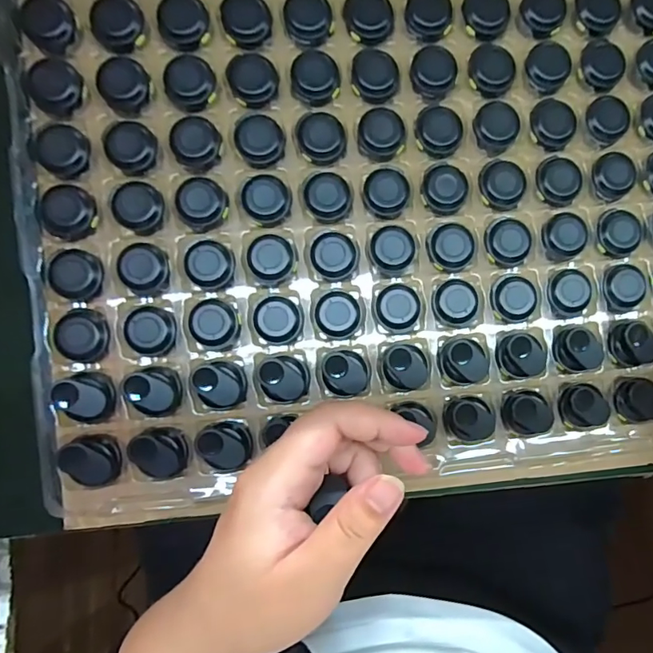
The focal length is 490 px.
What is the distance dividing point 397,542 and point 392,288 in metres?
0.239

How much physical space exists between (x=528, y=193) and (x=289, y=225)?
15.4cm

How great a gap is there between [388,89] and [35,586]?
650mm

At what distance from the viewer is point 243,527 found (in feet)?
0.627

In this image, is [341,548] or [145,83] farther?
[145,83]

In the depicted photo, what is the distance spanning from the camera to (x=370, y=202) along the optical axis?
311 millimetres

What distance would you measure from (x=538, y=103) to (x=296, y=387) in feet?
0.778

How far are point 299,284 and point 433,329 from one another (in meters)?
0.088

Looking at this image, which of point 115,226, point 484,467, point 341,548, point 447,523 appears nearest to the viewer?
point 341,548

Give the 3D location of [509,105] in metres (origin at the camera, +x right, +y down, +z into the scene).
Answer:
(0.121, -0.140, 0.311)

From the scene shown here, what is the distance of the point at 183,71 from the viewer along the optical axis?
0.326 meters

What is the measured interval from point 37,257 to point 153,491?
5.95 inches

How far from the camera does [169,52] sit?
328 millimetres

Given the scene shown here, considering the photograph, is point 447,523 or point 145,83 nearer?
point 145,83

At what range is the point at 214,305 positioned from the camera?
31.0 centimetres

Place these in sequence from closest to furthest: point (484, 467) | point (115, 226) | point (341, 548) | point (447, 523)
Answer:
point (341, 548)
point (484, 467)
point (115, 226)
point (447, 523)

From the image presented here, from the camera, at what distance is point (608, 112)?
30.6cm

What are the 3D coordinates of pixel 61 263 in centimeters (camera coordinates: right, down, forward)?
(-14.6, -3.3, 31.6)

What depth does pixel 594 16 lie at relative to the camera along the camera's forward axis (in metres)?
0.312

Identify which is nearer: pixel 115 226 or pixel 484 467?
pixel 484 467

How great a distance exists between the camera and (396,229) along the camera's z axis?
1.011 ft

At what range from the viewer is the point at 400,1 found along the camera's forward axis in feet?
1.055

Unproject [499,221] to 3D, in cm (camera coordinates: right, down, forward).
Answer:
(11.3, -6.6, 30.4)
